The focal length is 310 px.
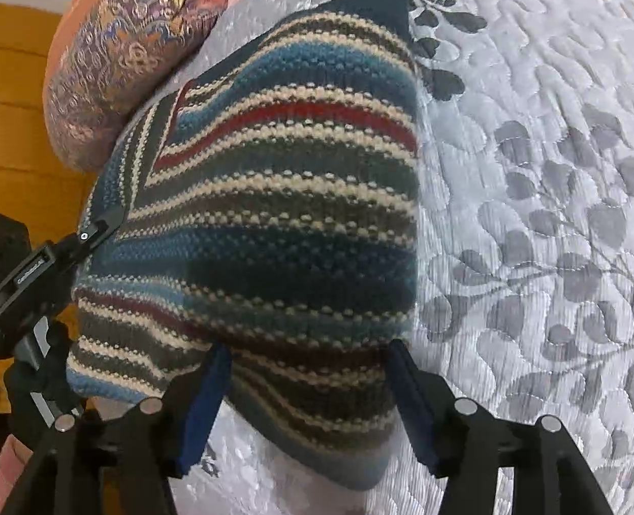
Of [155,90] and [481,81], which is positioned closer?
[481,81]

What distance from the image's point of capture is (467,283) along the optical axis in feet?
0.453

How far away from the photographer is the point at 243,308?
12.3cm

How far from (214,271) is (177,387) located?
2.21 inches

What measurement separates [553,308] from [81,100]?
690 millimetres

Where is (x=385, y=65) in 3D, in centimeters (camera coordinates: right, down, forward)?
(3.3, -9.1, 12.5)

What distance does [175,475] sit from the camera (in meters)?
0.057

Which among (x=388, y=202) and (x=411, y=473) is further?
(x=411, y=473)

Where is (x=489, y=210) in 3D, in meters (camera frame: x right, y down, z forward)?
(0.087, -0.024, 0.139)

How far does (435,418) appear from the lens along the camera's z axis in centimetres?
7.4

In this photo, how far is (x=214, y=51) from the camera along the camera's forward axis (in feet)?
1.112

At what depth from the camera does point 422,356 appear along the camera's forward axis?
146 millimetres

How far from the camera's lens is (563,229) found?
0.115m

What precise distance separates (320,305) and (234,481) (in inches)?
9.54

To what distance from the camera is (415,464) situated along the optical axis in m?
0.144

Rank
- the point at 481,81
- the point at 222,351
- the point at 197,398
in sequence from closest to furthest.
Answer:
the point at 197,398 < the point at 222,351 < the point at 481,81

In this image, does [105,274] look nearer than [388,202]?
No

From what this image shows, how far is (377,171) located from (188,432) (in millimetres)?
113

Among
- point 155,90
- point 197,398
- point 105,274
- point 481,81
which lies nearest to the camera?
point 197,398

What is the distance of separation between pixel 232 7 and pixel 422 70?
0.359 meters

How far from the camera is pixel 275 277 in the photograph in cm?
12.0

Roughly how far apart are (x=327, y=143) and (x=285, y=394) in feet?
0.354

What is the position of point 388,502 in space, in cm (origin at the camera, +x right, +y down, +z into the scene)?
(4.6, 15.2, 14.8)
